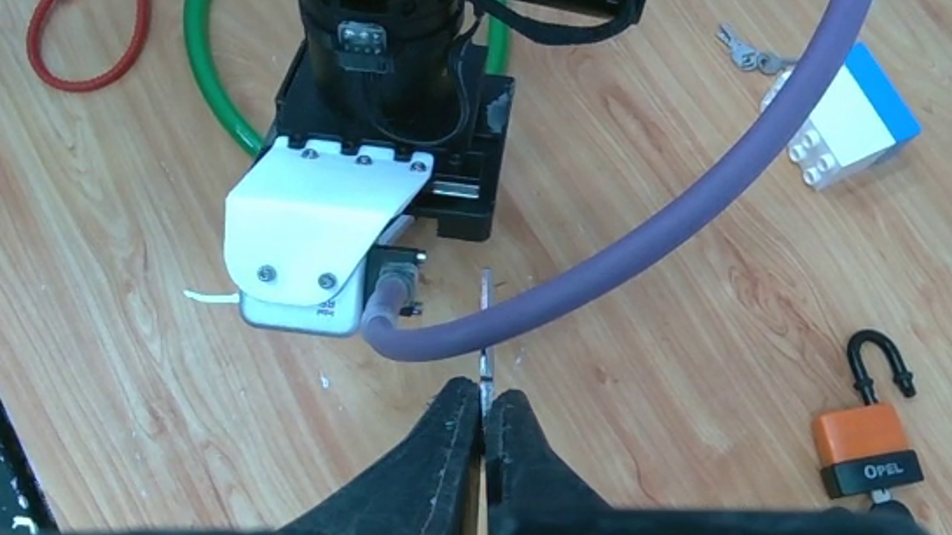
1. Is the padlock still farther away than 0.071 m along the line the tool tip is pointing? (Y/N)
Y
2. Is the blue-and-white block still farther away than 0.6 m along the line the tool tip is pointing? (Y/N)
N
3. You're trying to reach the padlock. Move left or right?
For the padlock, it's right.
